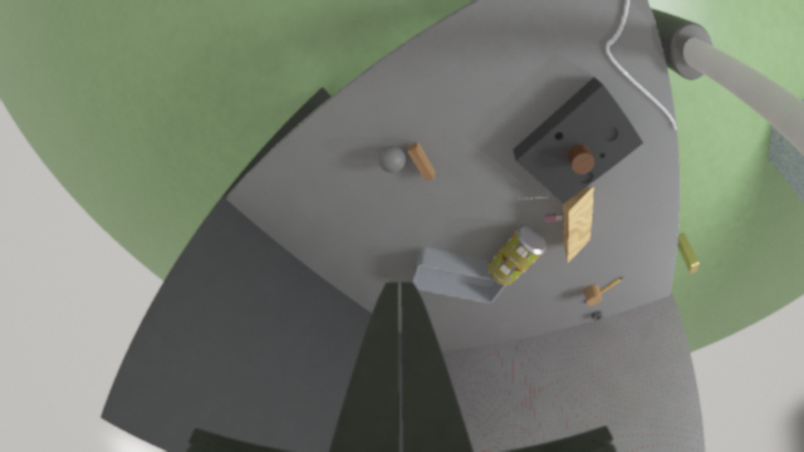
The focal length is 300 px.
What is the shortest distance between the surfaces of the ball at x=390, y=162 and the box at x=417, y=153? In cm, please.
0.8 centimeters
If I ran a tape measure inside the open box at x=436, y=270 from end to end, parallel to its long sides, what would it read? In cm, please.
18.8 centimeters
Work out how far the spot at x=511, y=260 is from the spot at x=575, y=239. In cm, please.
13.3 centimeters
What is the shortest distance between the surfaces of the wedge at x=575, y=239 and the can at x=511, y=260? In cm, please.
4.2 centimeters
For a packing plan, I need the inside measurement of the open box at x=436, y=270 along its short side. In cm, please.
8.9 centimeters
